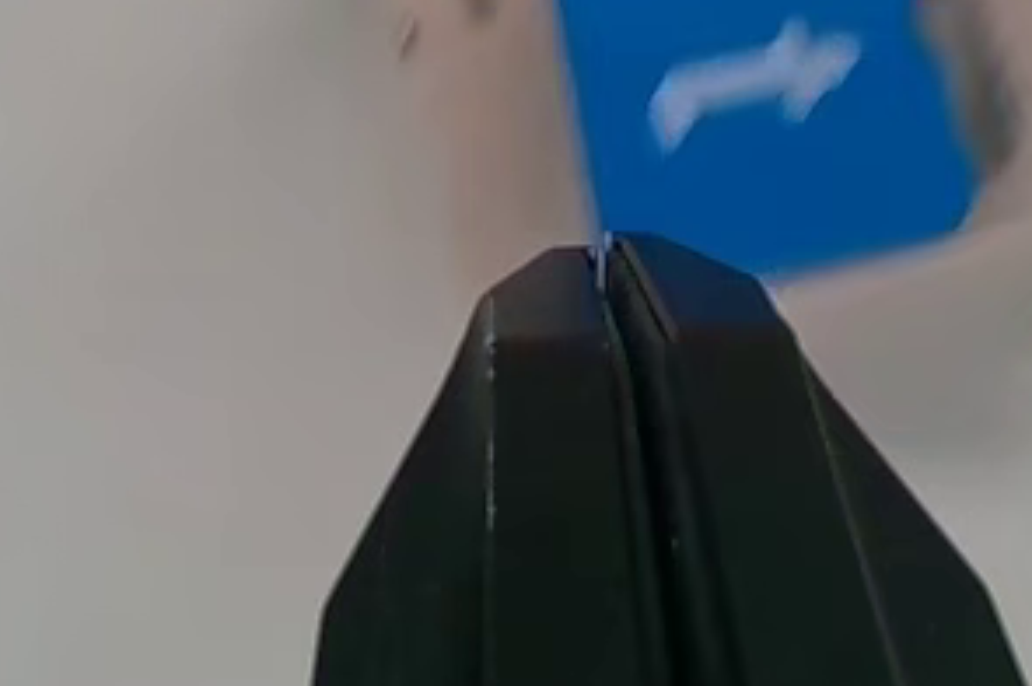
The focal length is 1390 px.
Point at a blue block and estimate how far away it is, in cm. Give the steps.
Pixel: (767, 113)
Endpoints: (582, 131), (931, 53)
Size in the image = √((931 − 582)² + (131 − 53)²) = 358 px
Actual size ≈ 3.0 cm
Depth = focal length × actual size / size in the image = 1390 × 3.0 / 358 = 11.6 cm
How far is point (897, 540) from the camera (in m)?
0.067
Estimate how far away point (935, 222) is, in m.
0.114
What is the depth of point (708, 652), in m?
0.061
